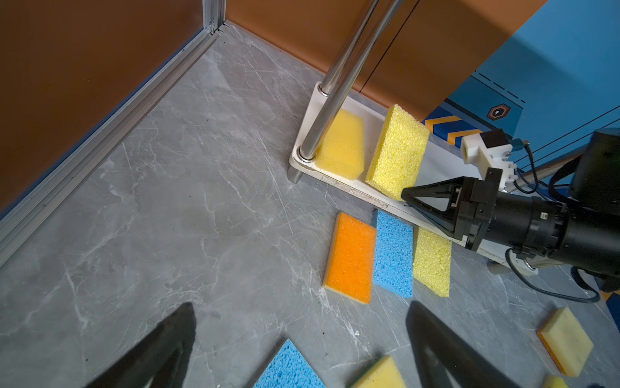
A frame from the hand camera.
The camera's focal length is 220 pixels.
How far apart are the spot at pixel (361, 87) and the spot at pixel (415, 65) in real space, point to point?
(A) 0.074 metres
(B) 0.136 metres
B
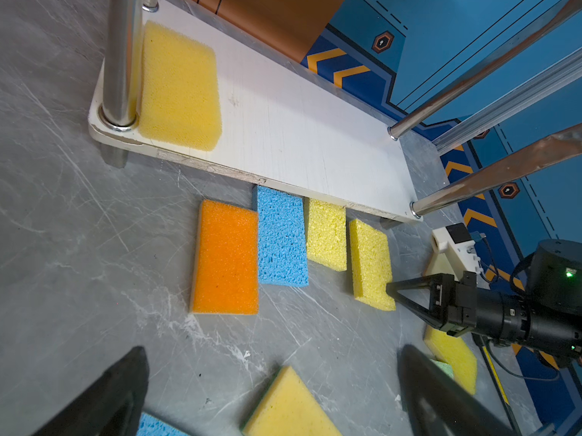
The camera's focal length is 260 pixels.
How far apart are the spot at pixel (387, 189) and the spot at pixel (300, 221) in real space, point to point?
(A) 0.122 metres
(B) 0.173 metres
B
